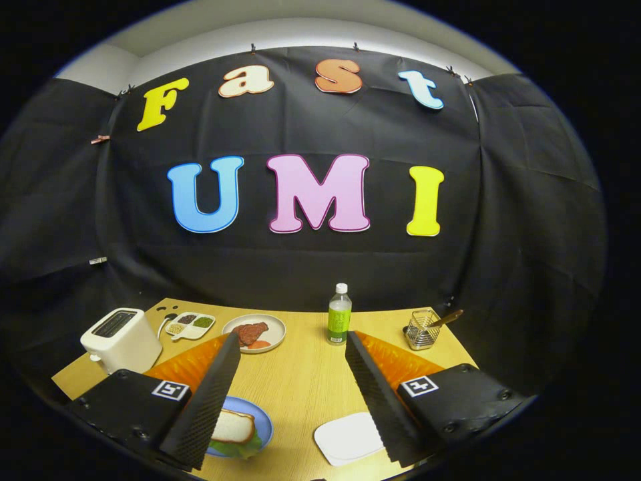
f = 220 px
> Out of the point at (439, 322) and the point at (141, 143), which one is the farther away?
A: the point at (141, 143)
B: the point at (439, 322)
A
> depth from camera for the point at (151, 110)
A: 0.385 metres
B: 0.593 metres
B
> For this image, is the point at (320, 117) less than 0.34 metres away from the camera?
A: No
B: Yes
A
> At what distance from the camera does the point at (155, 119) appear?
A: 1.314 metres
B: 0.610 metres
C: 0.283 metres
B
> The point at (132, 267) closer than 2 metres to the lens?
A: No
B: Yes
B
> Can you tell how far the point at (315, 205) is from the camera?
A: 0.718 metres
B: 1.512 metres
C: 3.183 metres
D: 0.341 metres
A
